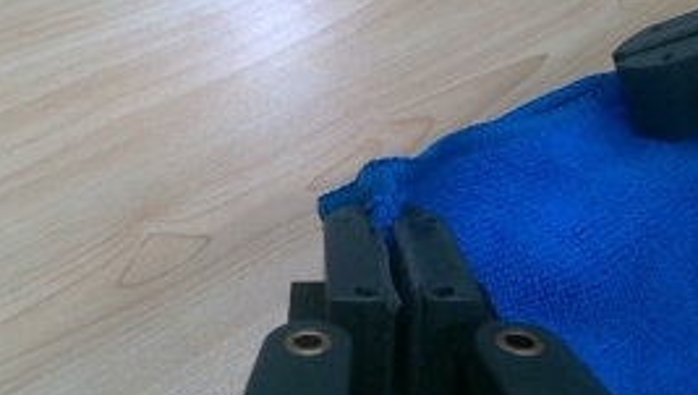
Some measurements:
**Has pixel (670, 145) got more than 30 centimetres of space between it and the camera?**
no

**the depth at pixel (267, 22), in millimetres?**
roughly 252 millimetres

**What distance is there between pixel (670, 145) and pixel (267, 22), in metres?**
roughly 0.168 metres

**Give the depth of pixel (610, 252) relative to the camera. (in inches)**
roughly 5.0 inches

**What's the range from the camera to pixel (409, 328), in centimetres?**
roughly 8.1 centimetres

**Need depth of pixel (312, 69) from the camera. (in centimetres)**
roughly 23.6 centimetres

